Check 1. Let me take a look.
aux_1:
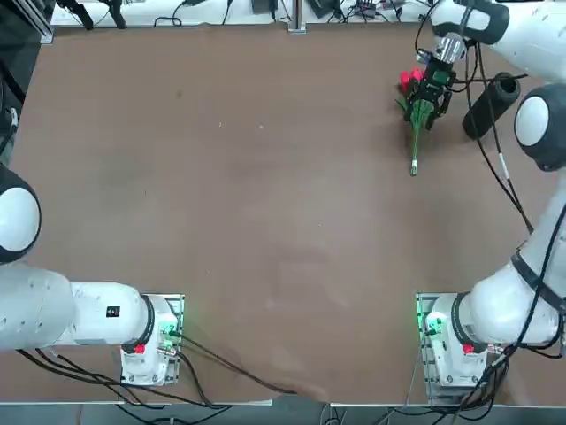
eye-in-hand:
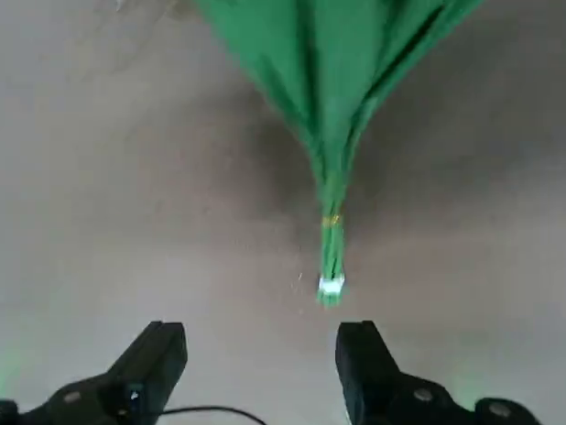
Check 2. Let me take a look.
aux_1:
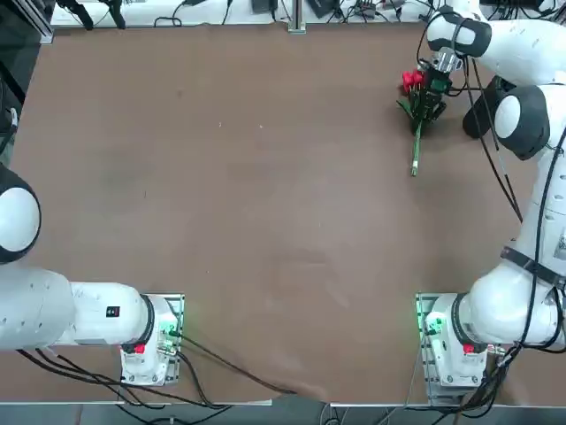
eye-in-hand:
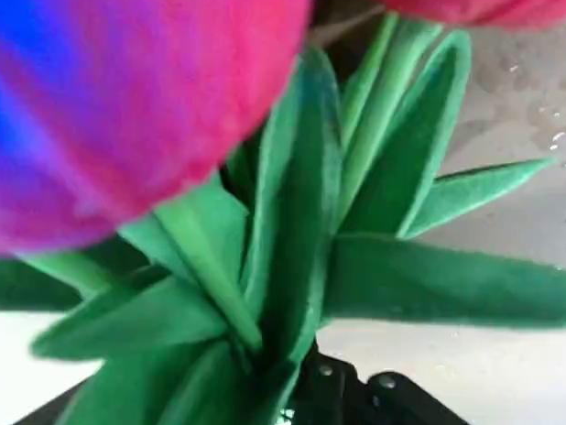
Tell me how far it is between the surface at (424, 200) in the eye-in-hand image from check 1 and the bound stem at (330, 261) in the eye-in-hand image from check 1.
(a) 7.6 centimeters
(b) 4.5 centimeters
a
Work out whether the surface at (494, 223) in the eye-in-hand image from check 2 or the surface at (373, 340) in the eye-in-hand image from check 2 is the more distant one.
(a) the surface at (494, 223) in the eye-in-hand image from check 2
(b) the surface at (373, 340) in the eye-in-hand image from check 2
b
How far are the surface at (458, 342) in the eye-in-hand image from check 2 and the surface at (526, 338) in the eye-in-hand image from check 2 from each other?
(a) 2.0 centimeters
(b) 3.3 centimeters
b
